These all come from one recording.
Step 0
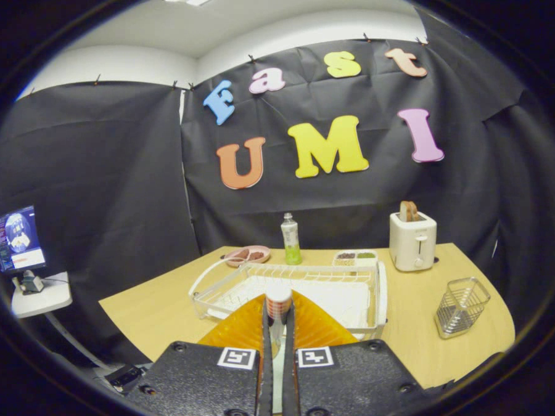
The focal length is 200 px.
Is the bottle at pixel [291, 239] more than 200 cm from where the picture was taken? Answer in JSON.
{"value": false}
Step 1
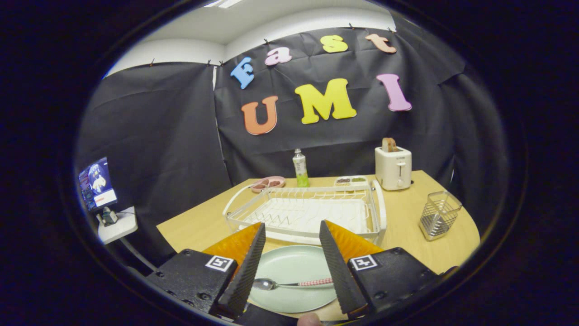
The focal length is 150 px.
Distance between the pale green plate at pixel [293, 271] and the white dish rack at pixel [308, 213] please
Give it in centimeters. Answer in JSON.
{"value_cm": 24.6}
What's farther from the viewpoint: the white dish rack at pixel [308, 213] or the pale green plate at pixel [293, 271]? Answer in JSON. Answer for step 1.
{"value": "white dish rack"}
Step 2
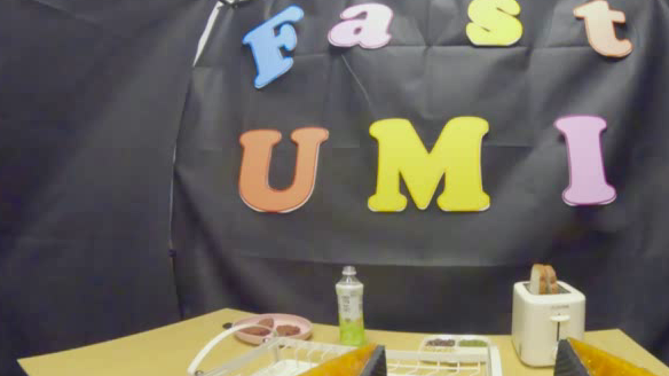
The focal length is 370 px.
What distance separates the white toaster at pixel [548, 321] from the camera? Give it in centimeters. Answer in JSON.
{"value_cm": 55.4}
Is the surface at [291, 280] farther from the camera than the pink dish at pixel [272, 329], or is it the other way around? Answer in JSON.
{"value": "surface at [291, 280]"}
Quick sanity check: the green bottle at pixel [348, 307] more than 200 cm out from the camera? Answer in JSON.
{"value": false}
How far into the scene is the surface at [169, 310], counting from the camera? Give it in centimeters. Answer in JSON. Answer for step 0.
{"value_cm": 42.5}
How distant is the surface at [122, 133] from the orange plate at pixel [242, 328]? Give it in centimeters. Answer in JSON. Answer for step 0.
{"value_cm": 135.1}
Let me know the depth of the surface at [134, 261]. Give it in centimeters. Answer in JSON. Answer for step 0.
{"value_cm": 87.1}
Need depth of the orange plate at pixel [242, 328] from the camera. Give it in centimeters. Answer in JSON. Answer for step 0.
{"value_cm": 8.6}
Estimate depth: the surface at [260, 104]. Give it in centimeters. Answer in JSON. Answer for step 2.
{"value_cm": 129.7}
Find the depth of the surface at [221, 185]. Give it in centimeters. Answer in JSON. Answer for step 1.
{"value_cm": 114.3}
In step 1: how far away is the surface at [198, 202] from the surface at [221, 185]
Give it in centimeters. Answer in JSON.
{"value_cm": 27.6}
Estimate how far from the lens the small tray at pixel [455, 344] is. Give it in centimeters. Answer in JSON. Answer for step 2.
{"value_cm": 73.9}
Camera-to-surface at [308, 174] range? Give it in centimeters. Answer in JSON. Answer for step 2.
{"value_cm": 117.8}
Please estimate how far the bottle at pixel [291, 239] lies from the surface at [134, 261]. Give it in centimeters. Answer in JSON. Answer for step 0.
{"value_cm": 90.3}
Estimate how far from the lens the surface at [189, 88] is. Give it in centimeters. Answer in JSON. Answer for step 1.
{"value_cm": 83.3}
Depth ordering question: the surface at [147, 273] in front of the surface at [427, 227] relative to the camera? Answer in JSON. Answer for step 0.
{"value": false}
